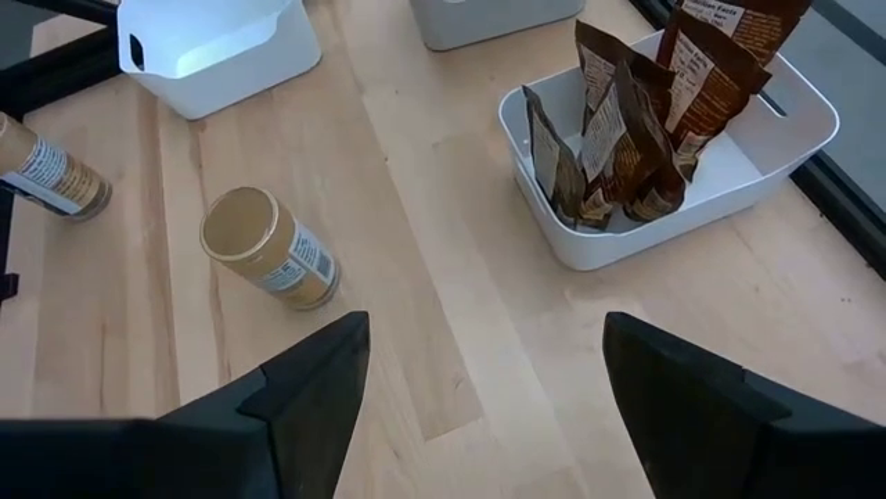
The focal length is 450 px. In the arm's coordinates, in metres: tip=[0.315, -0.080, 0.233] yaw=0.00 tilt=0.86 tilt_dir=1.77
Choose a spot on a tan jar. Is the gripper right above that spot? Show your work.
Tan jar: pixel (256, 240)
Spot straight below the gripper: (534, 429)
Error right in the image ≈ -0.168 m
Error up in the image ≈ 0.109 m
Image right, in the arm's axes = (cos(yaw), sin(yaw)) = (cos(0.00), sin(0.00)) = (1.000, 0.000)
Image up, in the arm's axes = (-sin(yaw), cos(yaw)) = (0.000, 1.000)
Move = error right × image right + error up × image up = -0.168 × (1.000, 0.000) + 0.109 × (0.000, 1.000) = (-0.168, 0.109) m
Target = tip + move = (0.315, -0.080) + (-0.168, 0.109) = (0.147, 0.029) m
Distance to move = √((-0.168)² + 0.109²) = 0.200 m
Lined up (within 0.02 m)? 0.200 ≥ 0.02, so no
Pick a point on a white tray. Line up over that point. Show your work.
White tray: pixel (767, 143)
Spot straight below the gripper: (534, 429)
Error right in the image ≈ 0.196 m
Error up in the image ≈ 0.198 m
Image right, in the arm's axes = (cos(yaw), sin(yaw)) = (cos(0.00), sin(0.00)) = (1.000, 0.000)
Image up, in the arm's axes = (-sin(yaw), cos(yaw)) = (0.000, 1.000)
Move = error right × image right + error up × image up = 0.196 × (1.000, 0.000) + 0.198 × (0.000, 1.000) = (0.196, 0.198) m
Target = tip + move = (0.315, -0.080) + (0.196, 0.198) = (0.511, 0.118) m
Distance to move = √(0.196² + 0.198²) = 0.279 m
Already lined up (within 0.02 m)? 0.279 ≥ 0.02, so no
